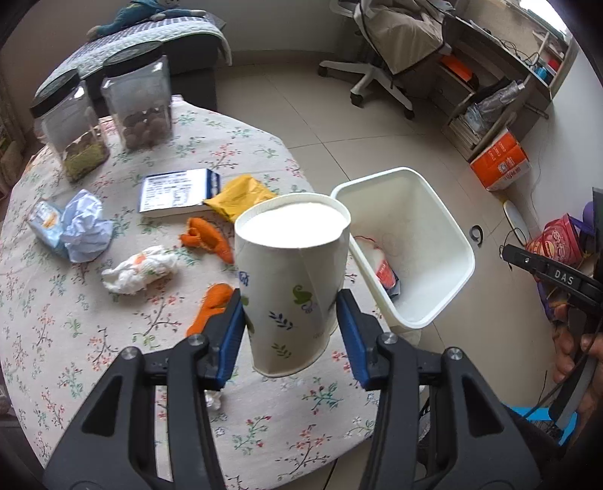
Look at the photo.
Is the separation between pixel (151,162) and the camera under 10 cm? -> No.
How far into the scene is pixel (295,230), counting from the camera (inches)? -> 3.8 in.
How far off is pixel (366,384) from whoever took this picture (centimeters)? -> 6.3 cm.
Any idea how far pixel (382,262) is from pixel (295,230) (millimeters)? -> 418 mm.
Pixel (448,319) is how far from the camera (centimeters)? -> 53.5 cm.
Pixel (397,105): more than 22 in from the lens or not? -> Yes.
